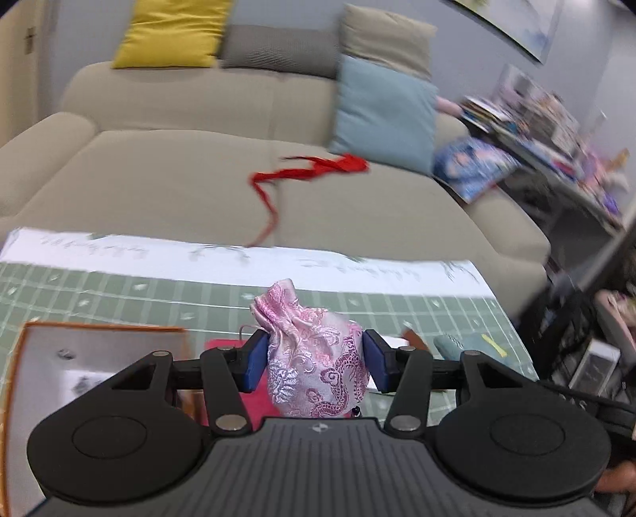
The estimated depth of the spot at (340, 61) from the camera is 999 millimetres.
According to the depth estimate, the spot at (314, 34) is 973 millimetres from the camera.
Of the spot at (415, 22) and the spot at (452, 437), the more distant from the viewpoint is the spot at (415, 22).
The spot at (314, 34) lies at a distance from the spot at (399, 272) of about 1066 millimetres.
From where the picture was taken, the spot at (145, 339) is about 275 millimetres away.
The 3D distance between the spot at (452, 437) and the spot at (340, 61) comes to 1285 millimetres.
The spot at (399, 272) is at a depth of 636 millimetres.
